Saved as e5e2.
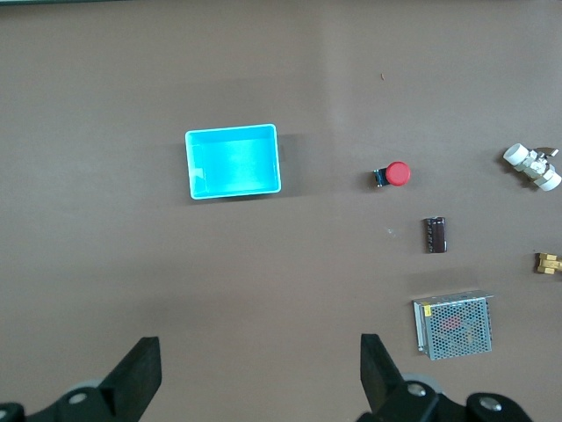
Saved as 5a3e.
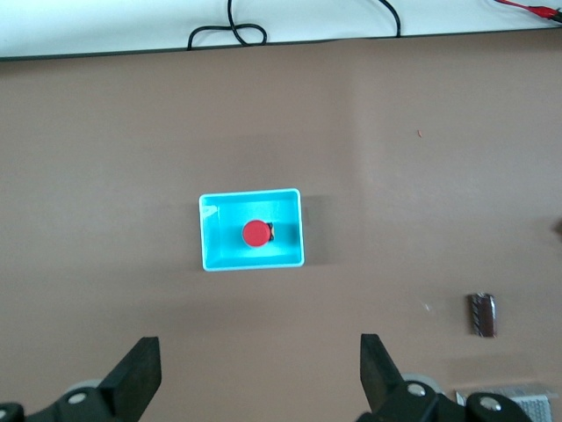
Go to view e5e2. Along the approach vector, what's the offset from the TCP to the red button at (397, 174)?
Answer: about 37.7 cm
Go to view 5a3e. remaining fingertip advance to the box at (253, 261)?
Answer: about 34.7 cm
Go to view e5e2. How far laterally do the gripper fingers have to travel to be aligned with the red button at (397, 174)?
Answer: 18.7 cm to the right
